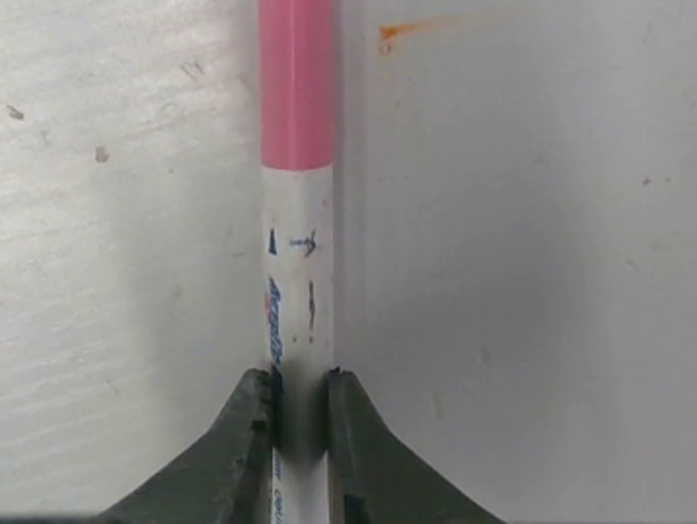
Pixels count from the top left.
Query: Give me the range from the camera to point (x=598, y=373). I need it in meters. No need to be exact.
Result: approximately 0.15m
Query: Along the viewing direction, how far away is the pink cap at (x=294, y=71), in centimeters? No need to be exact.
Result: approximately 12cm
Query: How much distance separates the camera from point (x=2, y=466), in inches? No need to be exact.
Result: approximately 6in
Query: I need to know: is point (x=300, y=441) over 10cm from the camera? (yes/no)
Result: yes
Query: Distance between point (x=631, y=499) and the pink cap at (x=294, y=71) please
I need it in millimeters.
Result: approximately 113mm
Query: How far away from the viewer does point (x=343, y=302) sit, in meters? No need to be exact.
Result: approximately 0.15m
